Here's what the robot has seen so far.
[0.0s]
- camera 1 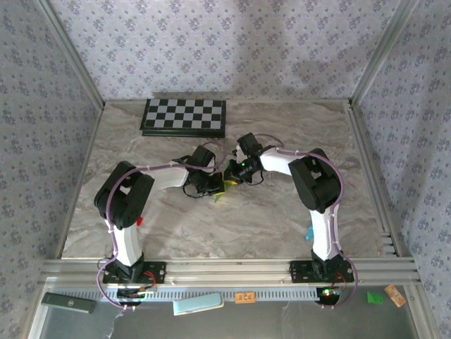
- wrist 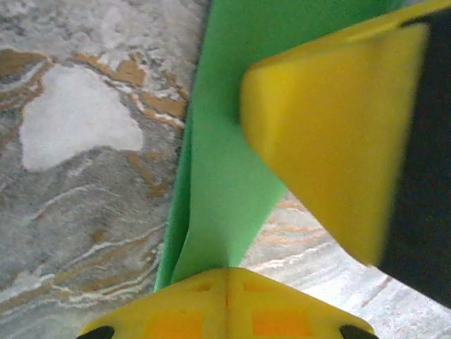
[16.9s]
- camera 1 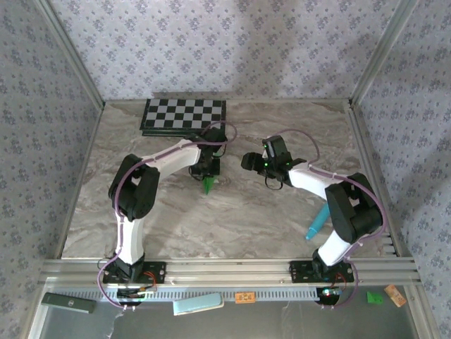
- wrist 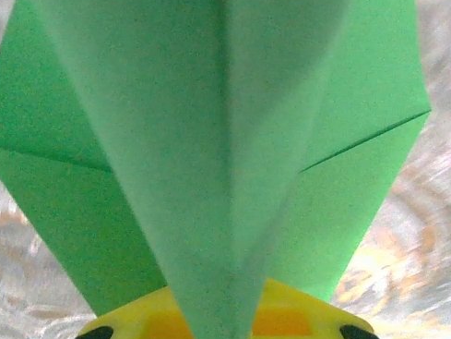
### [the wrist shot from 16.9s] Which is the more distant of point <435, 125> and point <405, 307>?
point <405, 307>

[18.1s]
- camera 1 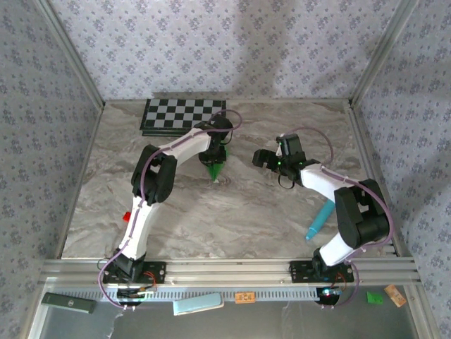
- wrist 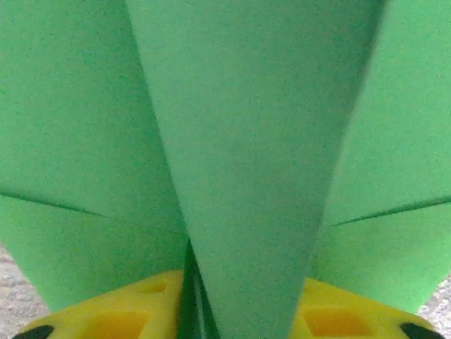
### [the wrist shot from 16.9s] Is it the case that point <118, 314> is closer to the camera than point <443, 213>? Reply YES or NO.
YES

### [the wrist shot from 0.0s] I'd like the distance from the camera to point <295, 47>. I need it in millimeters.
81 mm

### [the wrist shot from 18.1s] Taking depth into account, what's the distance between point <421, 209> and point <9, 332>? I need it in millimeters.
110 mm

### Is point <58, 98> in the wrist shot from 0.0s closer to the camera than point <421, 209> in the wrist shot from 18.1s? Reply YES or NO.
YES

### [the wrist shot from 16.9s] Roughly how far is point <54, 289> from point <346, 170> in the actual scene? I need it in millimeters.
107 mm

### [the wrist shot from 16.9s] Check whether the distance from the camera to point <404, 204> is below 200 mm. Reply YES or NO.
YES

